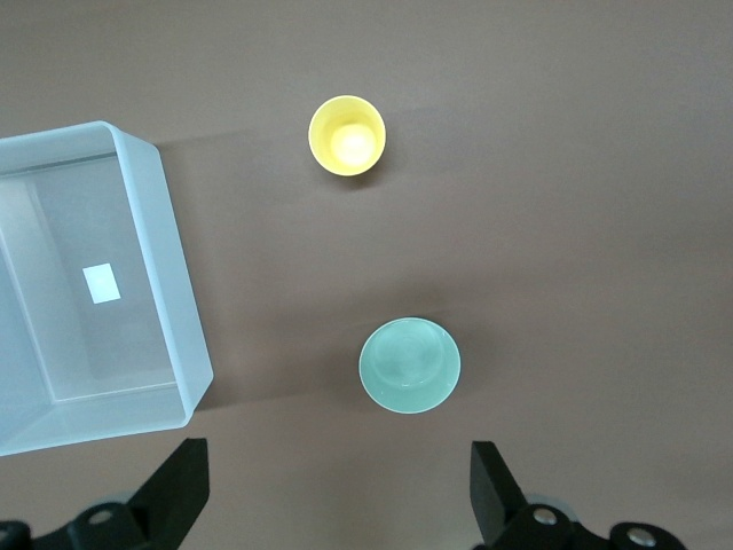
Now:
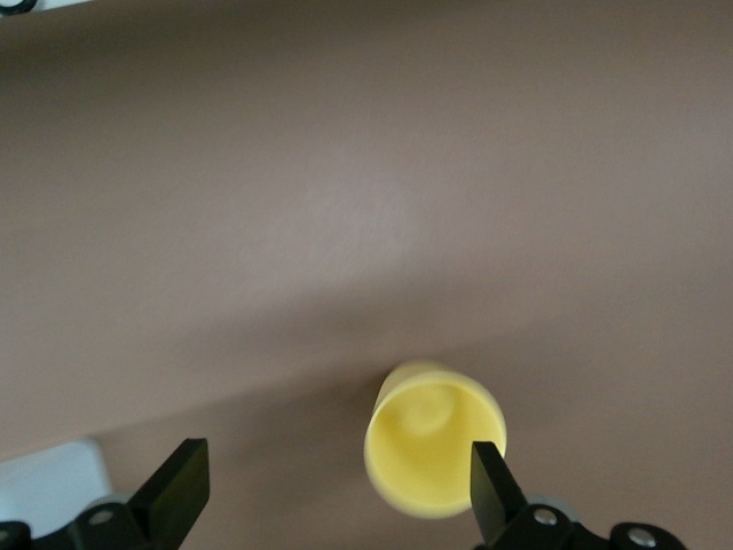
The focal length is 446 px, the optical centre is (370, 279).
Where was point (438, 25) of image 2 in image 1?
out of view
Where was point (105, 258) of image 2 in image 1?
[163, 27]
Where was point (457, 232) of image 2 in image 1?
[385, 34]
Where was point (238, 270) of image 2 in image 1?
[245, 45]
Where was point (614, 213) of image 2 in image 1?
[491, 34]
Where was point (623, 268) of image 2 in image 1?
[492, 73]
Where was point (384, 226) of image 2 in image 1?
[338, 25]
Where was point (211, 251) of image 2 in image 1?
[229, 30]
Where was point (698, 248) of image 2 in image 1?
[544, 65]
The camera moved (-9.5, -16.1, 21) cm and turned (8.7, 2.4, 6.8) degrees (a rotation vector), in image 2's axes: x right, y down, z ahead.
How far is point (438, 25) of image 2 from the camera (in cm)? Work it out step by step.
Match in image 1: out of view, so can't triangulate
Estimated depth: about 31.3 cm
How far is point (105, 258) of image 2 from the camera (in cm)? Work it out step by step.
Match in image 1: (163, 27)
Lens distortion: small
With the camera's turn undone = (163, 27) rotated by (-8.7, -2.4, -6.8) degrees = (131, 131)
Disparity in y = 131 - 258 = -127 px
Pixels from centre = 131 - 279 = -148 px
Depth = (focal length * move down - pixels from centre * move ahead) / disparity = (446 * (-16.1) - (-148) * 21) / (-127) = (-7180.6 - (-3108)) / (-127) = -4072.6 / (-127) = 32.1 cm
